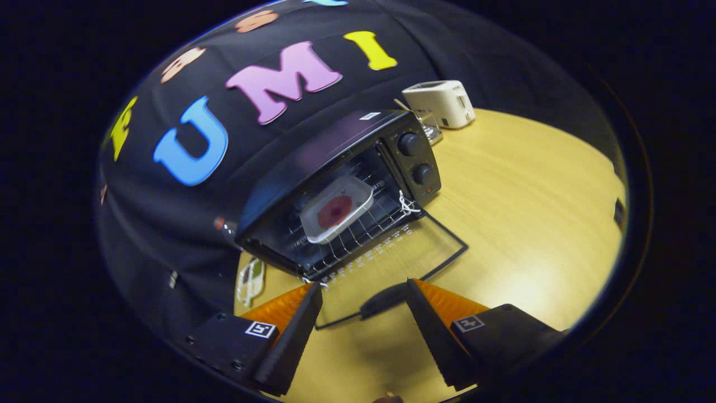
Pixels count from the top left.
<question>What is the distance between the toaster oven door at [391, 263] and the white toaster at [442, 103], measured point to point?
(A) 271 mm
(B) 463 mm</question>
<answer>(B)</answer>
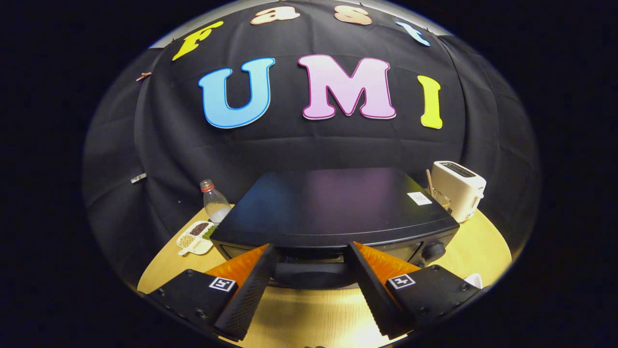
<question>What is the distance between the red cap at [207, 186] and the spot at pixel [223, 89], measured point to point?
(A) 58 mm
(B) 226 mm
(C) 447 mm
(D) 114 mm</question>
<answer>(C)</answer>
